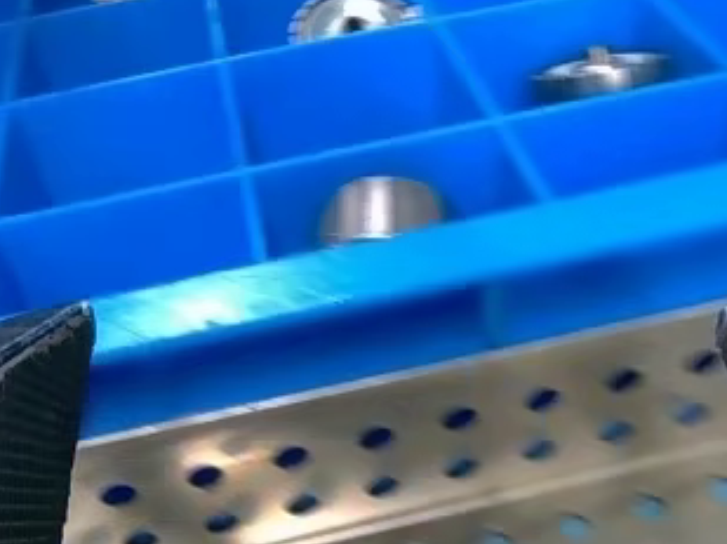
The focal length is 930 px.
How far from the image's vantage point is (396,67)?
0.23m

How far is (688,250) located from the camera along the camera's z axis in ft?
0.48

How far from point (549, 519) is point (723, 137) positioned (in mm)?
92

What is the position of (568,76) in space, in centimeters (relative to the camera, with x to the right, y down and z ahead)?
(4.8, -4.6, 22.0)

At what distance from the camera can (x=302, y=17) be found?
24.8cm

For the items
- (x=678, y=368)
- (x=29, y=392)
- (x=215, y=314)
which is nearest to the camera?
(x=29, y=392)

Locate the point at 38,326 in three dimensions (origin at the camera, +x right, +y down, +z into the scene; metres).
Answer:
(-0.032, 0.005, 0.089)

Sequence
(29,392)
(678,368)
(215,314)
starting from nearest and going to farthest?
1. (29,392)
2. (215,314)
3. (678,368)

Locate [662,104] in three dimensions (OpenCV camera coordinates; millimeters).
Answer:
(63, -35, 198)

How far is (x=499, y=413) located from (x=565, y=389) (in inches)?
0.46

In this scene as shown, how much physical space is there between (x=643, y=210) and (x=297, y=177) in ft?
0.24

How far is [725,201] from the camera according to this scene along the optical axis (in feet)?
0.47

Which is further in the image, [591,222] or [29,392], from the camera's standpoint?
[591,222]

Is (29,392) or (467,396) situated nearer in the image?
(29,392)

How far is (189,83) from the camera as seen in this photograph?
0.723ft

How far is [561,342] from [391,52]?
10.5 centimetres

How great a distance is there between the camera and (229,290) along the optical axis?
136 mm

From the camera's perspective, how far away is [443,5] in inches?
10.70

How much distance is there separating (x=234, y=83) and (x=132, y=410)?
0.11 metres

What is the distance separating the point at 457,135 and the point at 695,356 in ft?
0.21

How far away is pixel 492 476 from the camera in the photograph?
17.1 centimetres

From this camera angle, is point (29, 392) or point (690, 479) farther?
point (690, 479)

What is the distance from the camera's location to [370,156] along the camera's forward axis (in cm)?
19.0
